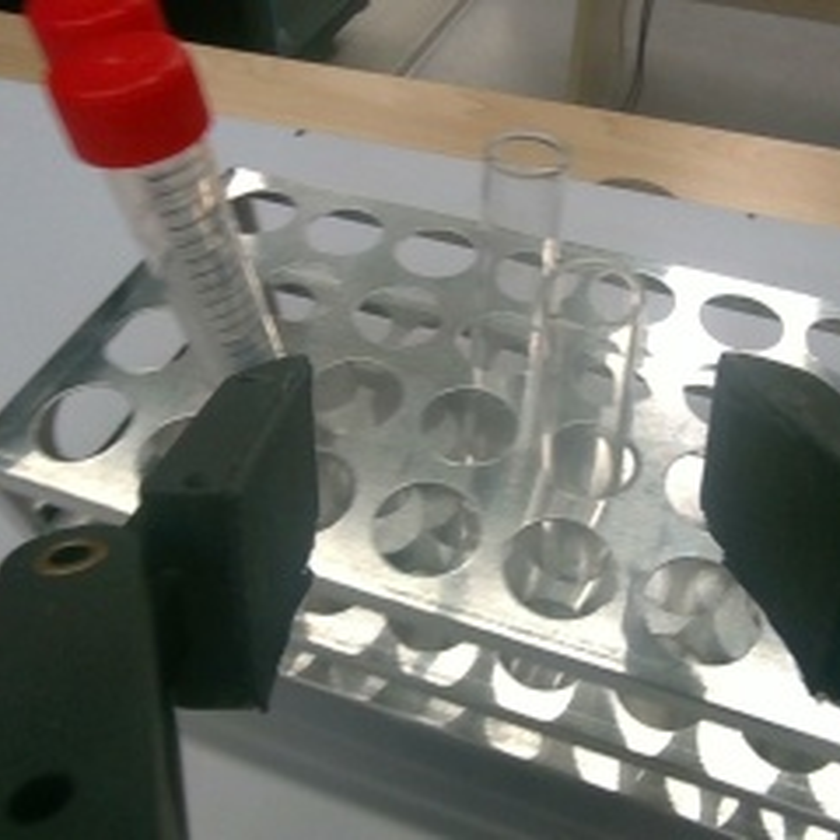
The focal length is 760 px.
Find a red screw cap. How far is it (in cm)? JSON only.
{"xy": [127, 89], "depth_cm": 10.2}
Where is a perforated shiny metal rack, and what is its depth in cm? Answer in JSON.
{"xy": [533, 617], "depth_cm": 12.1}
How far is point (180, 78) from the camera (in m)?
0.106
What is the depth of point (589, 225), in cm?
30.4
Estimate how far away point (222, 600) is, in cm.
7.3
